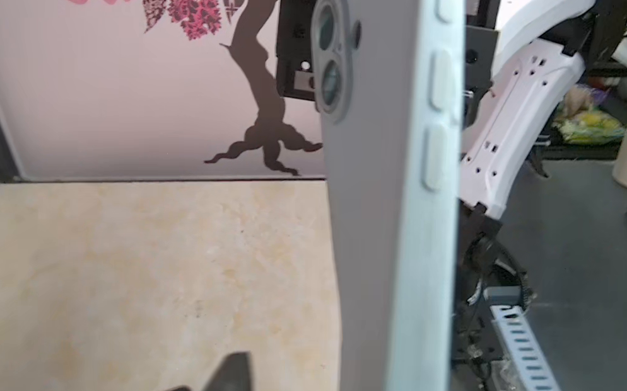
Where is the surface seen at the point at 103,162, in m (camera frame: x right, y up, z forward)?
(-0.412, 0.067, 0.848)

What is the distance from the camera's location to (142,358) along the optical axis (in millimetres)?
531

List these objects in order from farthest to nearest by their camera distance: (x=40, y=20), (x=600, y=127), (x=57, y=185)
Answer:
(x=600, y=127)
(x=57, y=185)
(x=40, y=20)

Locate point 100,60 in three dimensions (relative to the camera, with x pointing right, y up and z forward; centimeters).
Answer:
(-37.0, 22.5, 72.8)

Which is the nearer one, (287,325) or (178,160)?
(287,325)

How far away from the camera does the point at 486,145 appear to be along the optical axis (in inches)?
18.52

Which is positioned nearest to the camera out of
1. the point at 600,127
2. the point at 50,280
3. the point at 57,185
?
the point at 50,280

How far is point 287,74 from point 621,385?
0.528 metres

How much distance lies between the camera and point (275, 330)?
1.828 feet

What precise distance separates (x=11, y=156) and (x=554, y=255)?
38.39 inches

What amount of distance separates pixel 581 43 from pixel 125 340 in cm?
61.0

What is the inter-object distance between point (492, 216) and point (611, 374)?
0.223m

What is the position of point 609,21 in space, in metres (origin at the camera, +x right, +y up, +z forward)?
(0.301, 0.166, 0.401)

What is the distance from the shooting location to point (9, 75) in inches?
29.30

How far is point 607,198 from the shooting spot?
741 millimetres

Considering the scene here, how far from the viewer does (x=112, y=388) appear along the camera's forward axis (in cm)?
50.5

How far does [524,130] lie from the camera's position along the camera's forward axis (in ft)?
1.480

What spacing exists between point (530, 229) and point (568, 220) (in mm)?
77

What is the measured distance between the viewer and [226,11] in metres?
0.679

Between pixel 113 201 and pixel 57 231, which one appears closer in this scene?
pixel 57 231

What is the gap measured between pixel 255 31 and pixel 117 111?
11.84 inches

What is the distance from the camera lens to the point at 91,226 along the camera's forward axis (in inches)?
27.55

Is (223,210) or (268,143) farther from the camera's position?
(268,143)
